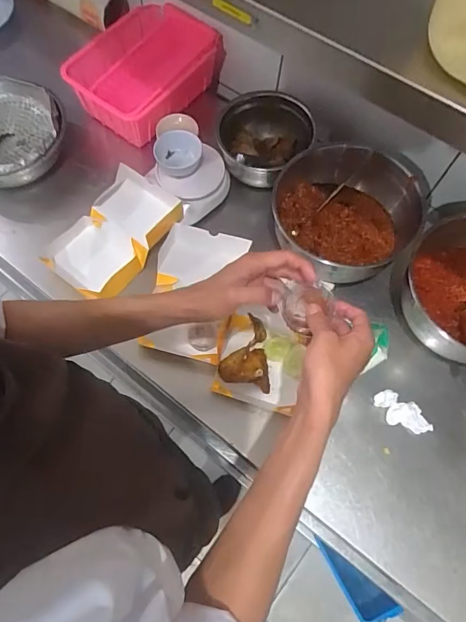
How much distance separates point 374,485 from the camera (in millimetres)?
703

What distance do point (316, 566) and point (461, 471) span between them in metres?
0.863

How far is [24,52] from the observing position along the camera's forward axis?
44.27 inches

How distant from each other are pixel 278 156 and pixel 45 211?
0.503m

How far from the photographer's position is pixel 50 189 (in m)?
0.933

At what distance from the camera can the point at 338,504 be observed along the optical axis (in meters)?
0.686

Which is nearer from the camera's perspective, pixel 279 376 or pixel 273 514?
pixel 273 514

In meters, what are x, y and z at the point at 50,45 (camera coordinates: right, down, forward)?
(-0.473, -0.679, 1.126)

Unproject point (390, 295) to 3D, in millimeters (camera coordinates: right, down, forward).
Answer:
(284, -26, 804)

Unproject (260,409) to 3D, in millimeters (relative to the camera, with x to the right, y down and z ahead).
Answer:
(46, 172, 743)

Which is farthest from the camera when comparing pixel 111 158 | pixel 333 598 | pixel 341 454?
pixel 333 598

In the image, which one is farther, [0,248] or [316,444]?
[0,248]

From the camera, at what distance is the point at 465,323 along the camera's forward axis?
773mm

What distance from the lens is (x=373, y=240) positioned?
0.831 m

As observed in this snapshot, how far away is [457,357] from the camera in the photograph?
74.2cm

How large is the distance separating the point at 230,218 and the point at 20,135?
1.587 feet

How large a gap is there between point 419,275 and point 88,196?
67.2 cm

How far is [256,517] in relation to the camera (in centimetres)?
39.8

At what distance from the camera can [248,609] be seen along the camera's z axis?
363 mm

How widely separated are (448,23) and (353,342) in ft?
0.994

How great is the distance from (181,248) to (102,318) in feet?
1.312

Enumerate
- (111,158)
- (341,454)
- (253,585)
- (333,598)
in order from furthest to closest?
1. (333,598)
2. (111,158)
3. (341,454)
4. (253,585)

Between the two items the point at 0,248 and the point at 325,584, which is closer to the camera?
the point at 0,248
